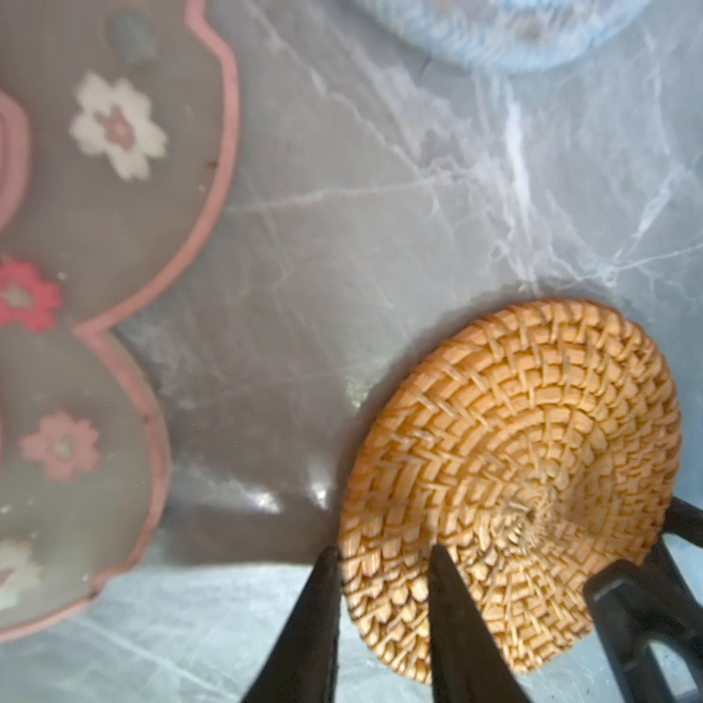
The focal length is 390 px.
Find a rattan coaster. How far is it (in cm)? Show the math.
Pixel: (518, 457)
Endpoints: (382, 659), (632, 323)
Span in pixels = sqrt((632 - 382)**2 + (659 - 323)**2) = 419 px
Real span ~ 10.5 cm
Depth = focal length * real span / span in pixels = 390 * 10.5 / 419 = 9.8 cm
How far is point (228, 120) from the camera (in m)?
0.063
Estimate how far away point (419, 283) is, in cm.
8.5
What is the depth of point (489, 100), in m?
0.078
